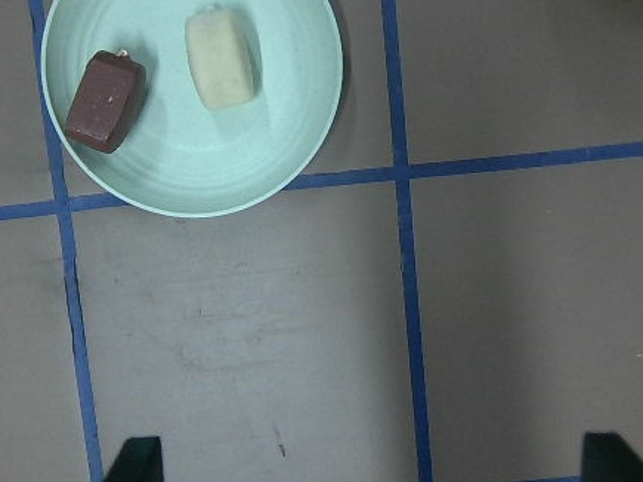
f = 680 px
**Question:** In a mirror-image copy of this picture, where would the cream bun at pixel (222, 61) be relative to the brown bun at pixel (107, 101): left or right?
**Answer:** left

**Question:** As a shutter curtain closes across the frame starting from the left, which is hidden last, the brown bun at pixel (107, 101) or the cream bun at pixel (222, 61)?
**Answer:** the cream bun

